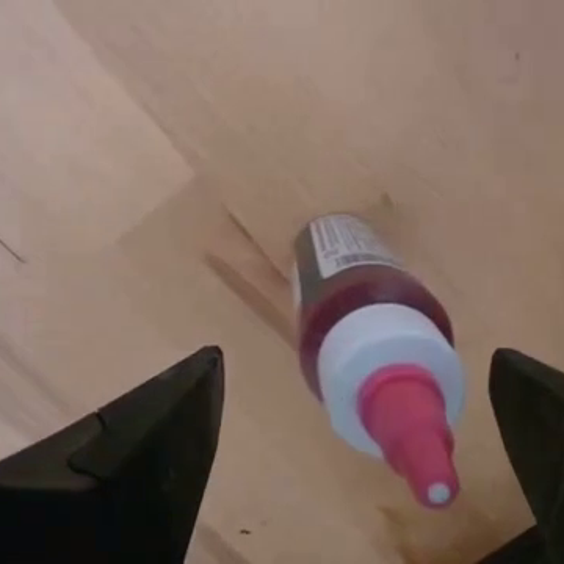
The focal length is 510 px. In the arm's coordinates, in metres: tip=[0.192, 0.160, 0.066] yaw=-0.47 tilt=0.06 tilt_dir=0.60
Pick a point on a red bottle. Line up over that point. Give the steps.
Red bottle: pixel (367, 353)
Where the gripper would land: (371, 369)
Gap right in the image ≈ -0.004 m
Gap up in the image ≈ 0.015 m
Image right, in the arm's axes = (cos(yaw), sin(yaw)) = (cos(-0.47), sin(-0.47)) = (0.892, -0.453)
Image up, in the arm's axes = (-sin(yaw), cos(yaw)) = (0.453, 0.892)
Move = gap right × image right + gap up × image up = -0.004 × (0.892, -0.453) + 0.015 × (0.453, 0.892) = (0.003, 0.015) m
New position = tip + move = (0.192, 0.160) + (0.003, 0.015) = (0.195, 0.175) m
Distance to move = √(0.003² + 0.015²) = 0.015 m
Lined up before moving (within 0.02 m)? 0.015 < 0.02, so yes
